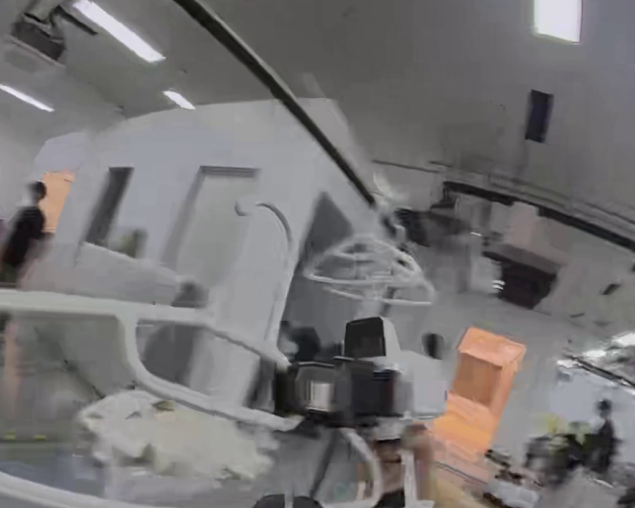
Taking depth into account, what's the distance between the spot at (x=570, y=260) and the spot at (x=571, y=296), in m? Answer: The spot at (x=570, y=260) and the spot at (x=571, y=296) are 0.84 m apart.
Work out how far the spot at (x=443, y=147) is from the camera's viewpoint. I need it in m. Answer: From the lens, the spot at (x=443, y=147) is about 5.30 m away.
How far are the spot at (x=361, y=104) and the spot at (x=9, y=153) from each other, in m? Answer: The estimated distance from the spot at (x=9, y=153) to the spot at (x=361, y=104) is 5.96 m.
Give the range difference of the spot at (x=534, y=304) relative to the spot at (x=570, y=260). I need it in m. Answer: Behind the spot at (x=570, y=260), at a greater camera distance, sits the spot at (x=534, y=304), by 0.95 m.
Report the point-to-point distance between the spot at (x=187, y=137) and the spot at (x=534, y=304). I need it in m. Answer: The distance separating the spot at (x=187, y=137) and the spot at (x=534, y=304) is roughly 6.28 m.
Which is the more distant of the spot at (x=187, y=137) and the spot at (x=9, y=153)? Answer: For the spot at (x=187, y=137) versus the spot at (x=9, y=153), the deeper object is the spot at (x=9, y=153).
